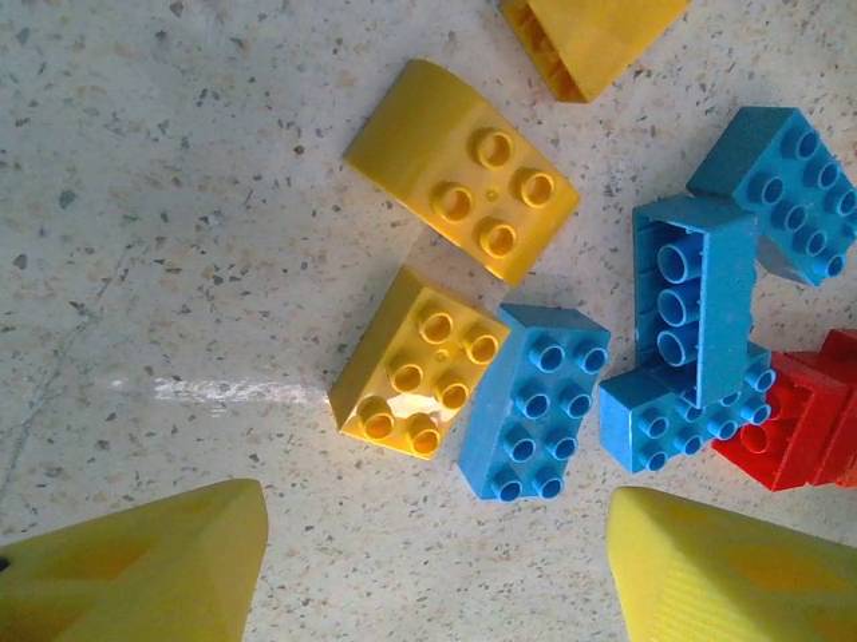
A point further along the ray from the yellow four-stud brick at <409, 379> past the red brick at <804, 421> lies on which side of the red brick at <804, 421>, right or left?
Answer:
right
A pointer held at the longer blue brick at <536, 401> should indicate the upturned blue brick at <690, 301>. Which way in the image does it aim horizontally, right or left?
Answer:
right
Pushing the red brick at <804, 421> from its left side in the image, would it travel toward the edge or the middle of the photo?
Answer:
the edge
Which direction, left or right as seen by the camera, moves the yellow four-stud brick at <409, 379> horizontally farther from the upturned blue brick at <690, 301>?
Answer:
left
